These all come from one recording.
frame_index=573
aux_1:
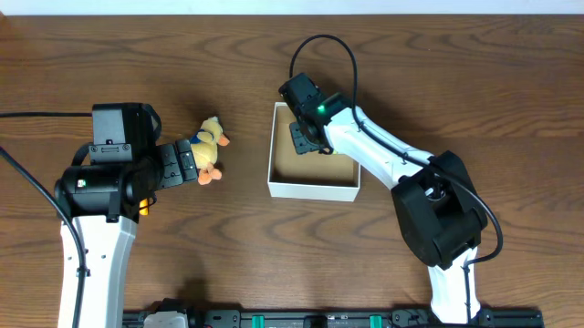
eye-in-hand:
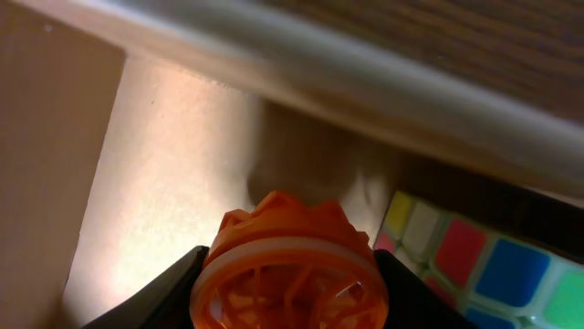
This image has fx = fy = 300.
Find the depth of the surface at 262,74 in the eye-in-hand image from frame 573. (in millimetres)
120mm
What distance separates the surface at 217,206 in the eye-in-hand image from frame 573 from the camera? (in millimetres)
128mm
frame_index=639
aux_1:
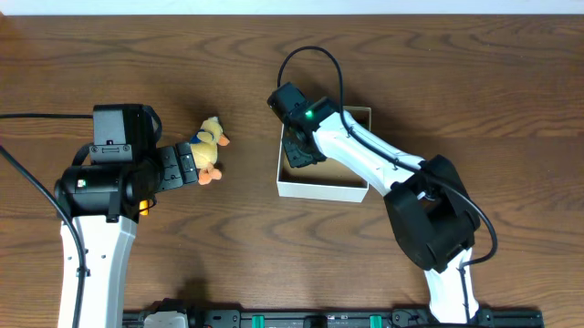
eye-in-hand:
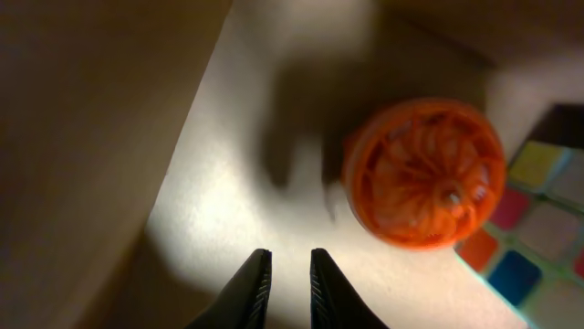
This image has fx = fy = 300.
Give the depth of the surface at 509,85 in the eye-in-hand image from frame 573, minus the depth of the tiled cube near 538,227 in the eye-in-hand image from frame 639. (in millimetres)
26mm
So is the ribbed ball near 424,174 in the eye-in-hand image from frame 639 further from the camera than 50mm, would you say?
yes
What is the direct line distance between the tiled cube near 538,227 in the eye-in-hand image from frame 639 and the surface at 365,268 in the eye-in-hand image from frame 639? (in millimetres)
64mm
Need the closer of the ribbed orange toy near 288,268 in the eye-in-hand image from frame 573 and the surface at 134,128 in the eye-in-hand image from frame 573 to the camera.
the ribbed orange toy near 288,268 in the eye-in-hand image from frame 573
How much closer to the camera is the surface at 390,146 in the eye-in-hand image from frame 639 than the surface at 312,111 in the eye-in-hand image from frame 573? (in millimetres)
27mm
